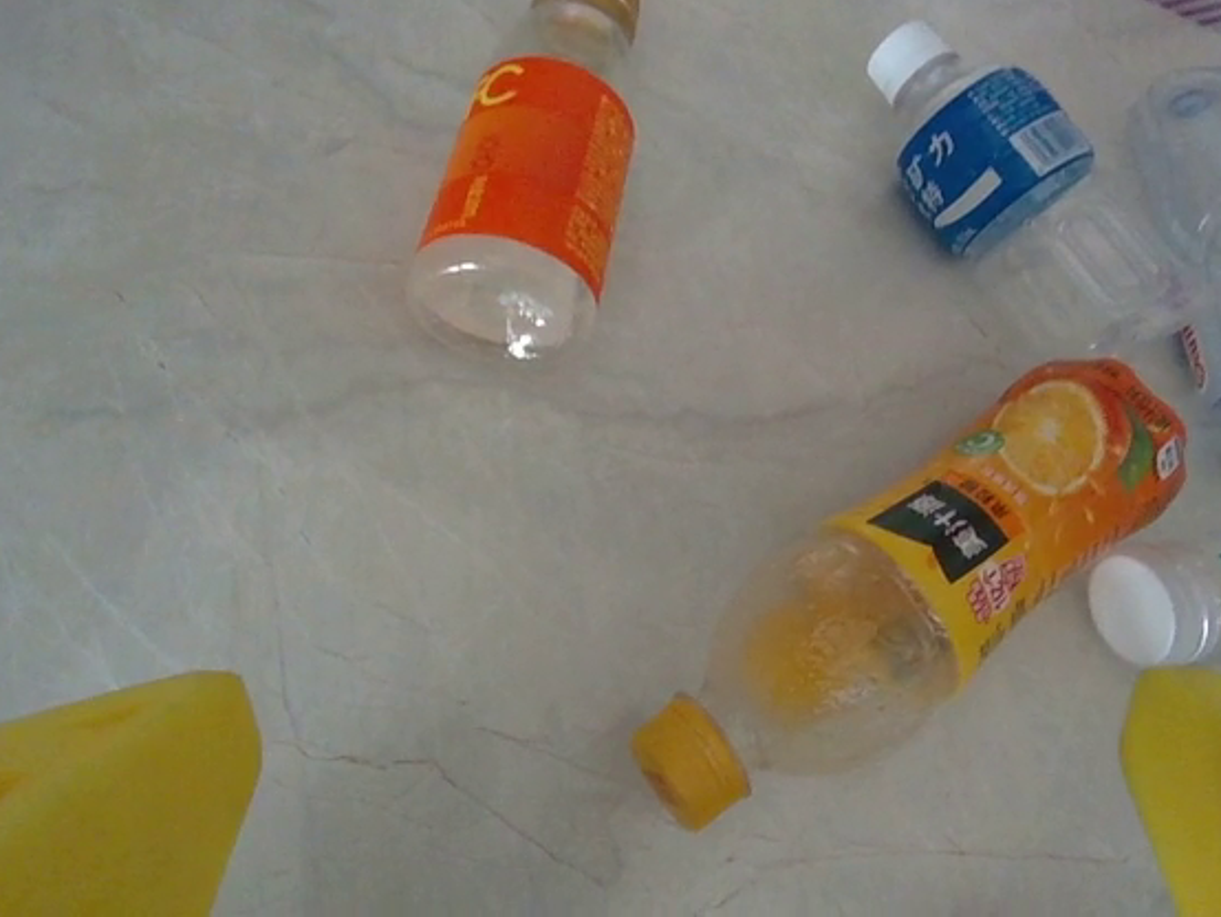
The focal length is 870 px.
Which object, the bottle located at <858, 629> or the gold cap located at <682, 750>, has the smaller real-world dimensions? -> the gold cap
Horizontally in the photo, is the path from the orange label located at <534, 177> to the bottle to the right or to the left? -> right
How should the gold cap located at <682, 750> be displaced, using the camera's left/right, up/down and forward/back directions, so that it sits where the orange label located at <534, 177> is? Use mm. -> left: 44 millimeters, then up: 155 millimeters, then forward: 38 millimeters
